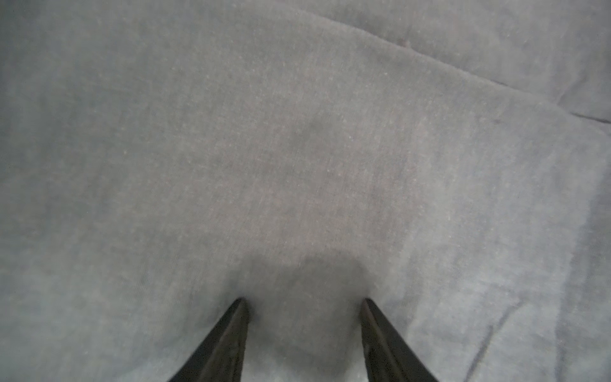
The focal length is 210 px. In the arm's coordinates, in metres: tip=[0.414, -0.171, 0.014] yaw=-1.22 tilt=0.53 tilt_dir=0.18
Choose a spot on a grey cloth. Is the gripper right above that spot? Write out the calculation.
Grey cloth: pixel (236, 149)
Where the gripper would land: (301, 310)
Offset right in the image ~ -0.029 m
Offset up in the image ~ 0.069 m
Image right, in the arm's axes = (cos(yaw), sin(yaw)) = (cos(-1.22), sin(-1.22)) = (0.344, -0.939)
Image up, in the arm's axes = (-sin(yaw), cos(yaw)) = (0.939, 0.344)
Move = offset right * image right + offset up * image up = -0.029 * (0.344, -0.939) + 0.069 * (0.939, 0.344) = (0.055, 0.051) m
Target = tip + move = (0.414, -0.171) + (0.055, 0.051) = (0.469, -0.120) m
Distance to move = sqrt(0.055**2 + 0.051**2) = 0.075 m
Lined up (within 0.02 m)? 0.075 >= 0.02, so no
